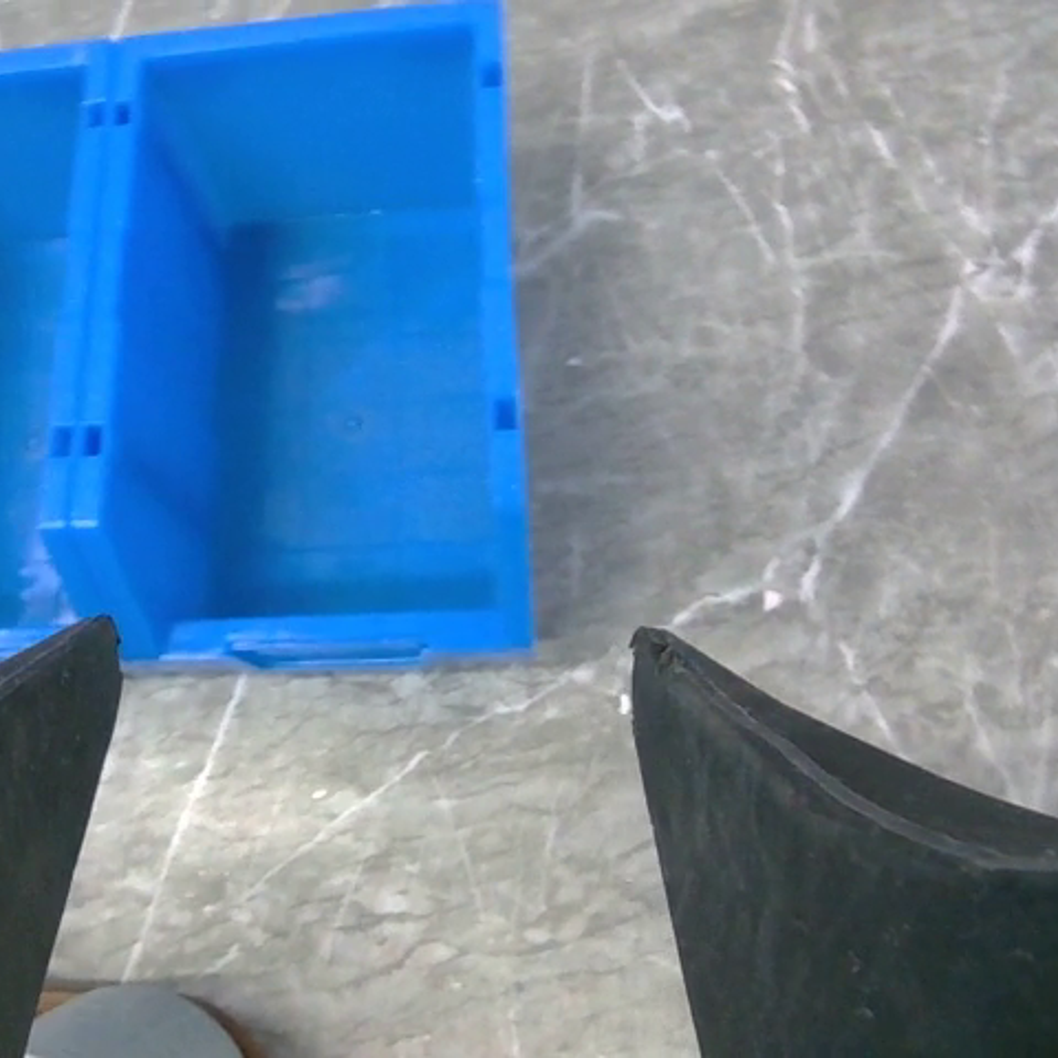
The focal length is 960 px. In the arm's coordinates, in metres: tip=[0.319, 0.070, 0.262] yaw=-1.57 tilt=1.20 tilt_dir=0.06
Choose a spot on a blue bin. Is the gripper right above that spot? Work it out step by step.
Blue bin: at (287, 523)
Where the gripper would land: (488, 767)
Gap right in the picture ≈ -0.086 m
Gap up in the picture ≈ 0.105 m
Picture right, in the arm's axes = (cos(yaw), sin(yaw)) = (cos(-1.57), sin(-1.57)) = (0.001, -1.000)
Picture up, in the arm's axes = (-sin(yaw), cos(yaw)) = (1.000, 0.001)
Move = gap right * picture right + gap up * picture up = -0.086 * (0.001, -1.000) + 0.105 * (1.000, 0.001) = (0.105, 0.086) m
Target = tip + move = (0.319, 0.070) + (0.105, 0.086) = (0.424, 0.156) m
Distance to move = sqrt(0.105^2 + 0.086^2) = 0.136 m
Lined up (within 0.02 m)? 0.136 >= 0.02, so no
